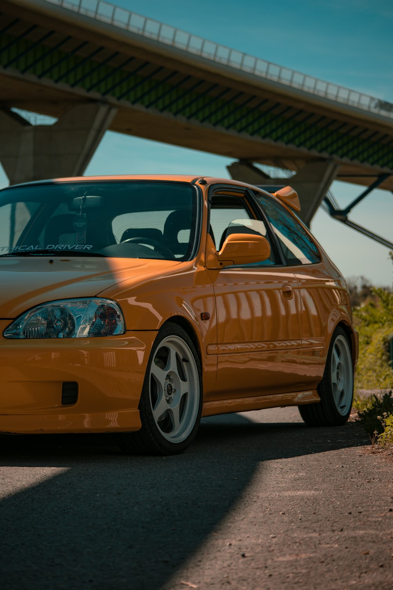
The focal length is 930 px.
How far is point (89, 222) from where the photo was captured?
629cm

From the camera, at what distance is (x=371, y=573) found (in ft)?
9.71

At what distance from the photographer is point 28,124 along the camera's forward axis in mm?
44812

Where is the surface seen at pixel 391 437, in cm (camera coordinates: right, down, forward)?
(121, 88, 576)

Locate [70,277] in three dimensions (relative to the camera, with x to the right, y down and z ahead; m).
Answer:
(-0.72, -0.10, 5.27)

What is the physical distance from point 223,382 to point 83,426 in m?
1.24

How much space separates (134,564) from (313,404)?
184 inches

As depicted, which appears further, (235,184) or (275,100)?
(275,100)

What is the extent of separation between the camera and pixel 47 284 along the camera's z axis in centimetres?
518

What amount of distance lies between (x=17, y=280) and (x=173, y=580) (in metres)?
2.73

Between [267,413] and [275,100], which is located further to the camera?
[275,100]

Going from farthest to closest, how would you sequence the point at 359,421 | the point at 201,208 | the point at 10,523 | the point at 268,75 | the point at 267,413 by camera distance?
the point at 268,75, the point at 267,413, the point at 359,421, the point at 201,208, the point at 10,523

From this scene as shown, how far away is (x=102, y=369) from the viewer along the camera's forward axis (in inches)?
195

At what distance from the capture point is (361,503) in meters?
4.02

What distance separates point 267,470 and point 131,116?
44997 mm

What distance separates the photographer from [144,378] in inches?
202

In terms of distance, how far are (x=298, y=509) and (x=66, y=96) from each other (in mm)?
40579

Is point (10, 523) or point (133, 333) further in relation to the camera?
point (133, 333)

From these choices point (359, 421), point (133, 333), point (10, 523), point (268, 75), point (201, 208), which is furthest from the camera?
point (268, 75)

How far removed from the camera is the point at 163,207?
6340mm

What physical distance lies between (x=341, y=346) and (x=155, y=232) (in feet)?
8.11

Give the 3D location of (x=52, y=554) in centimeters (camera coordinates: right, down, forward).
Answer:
(-49, 89, 318)

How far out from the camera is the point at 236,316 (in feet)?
20.0
